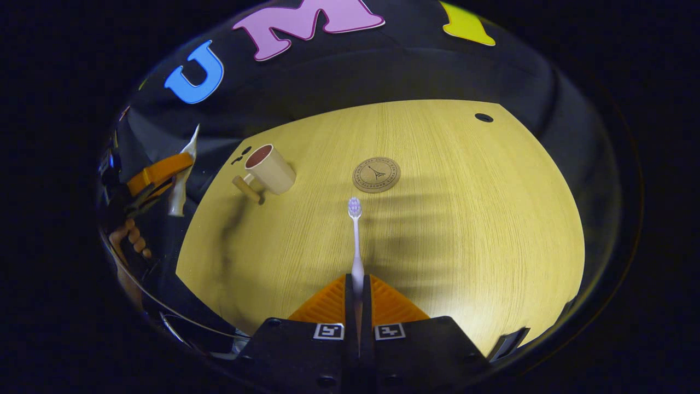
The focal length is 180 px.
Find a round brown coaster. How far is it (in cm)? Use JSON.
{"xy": [378, 171], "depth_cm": 33.3}
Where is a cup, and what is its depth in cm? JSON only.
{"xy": [268, 168], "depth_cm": 32.0}
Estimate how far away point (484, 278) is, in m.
0.171
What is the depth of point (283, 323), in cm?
6.4
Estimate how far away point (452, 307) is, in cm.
16.6
